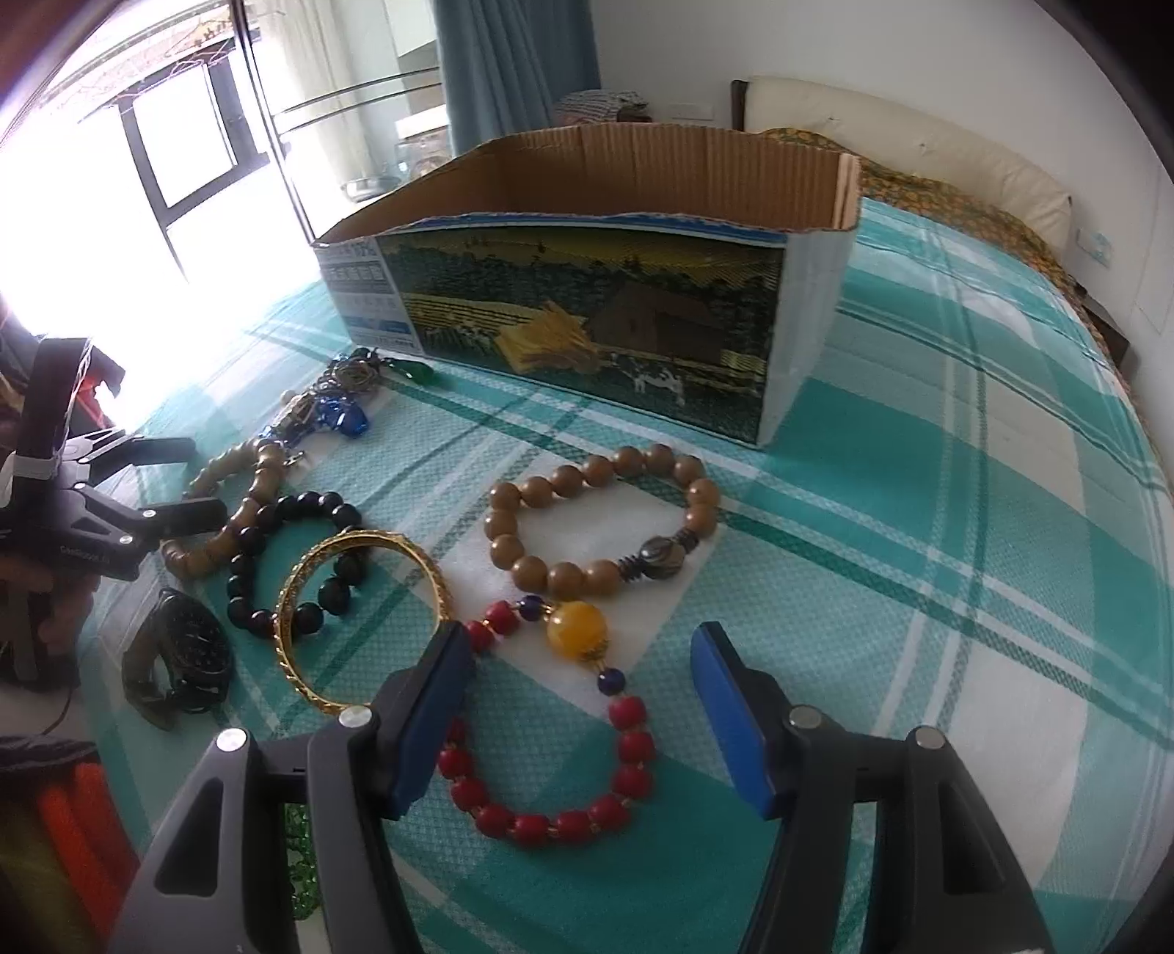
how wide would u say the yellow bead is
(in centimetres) 1.7
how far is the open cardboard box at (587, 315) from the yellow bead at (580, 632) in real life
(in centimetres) 11.2
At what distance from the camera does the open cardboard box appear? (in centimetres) 15.8
